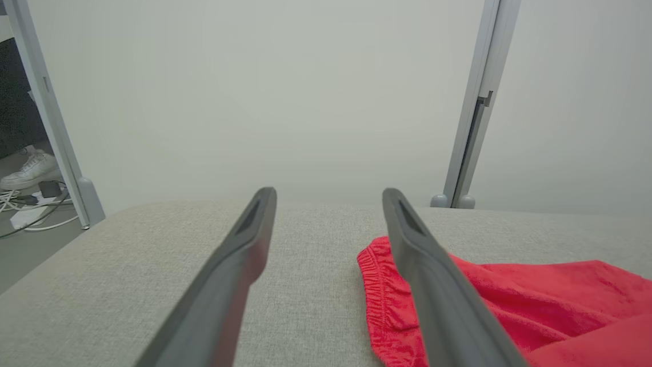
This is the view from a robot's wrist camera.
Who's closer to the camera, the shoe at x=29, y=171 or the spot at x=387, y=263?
the spot at x=387, y=263
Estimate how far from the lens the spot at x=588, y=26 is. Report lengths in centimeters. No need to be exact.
52 cm
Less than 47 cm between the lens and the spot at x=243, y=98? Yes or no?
no
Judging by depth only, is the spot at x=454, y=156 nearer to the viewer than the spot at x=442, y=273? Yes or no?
no
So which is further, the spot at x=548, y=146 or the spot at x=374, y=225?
the spot at x=548, y=146
